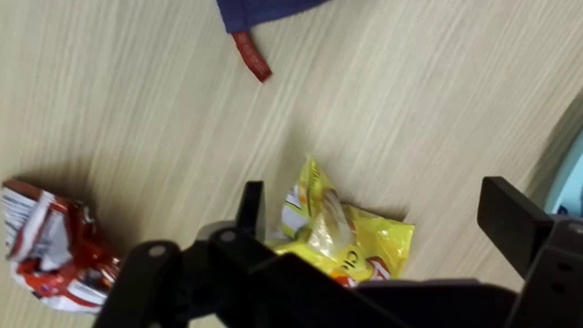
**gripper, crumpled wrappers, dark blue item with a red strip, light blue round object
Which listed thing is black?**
Gripper

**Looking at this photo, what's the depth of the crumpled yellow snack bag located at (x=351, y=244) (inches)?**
11.7

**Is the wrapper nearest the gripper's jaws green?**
No, it's yellow.

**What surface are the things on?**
They are on a light wood-grain surface.

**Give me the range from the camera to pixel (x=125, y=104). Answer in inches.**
12.8

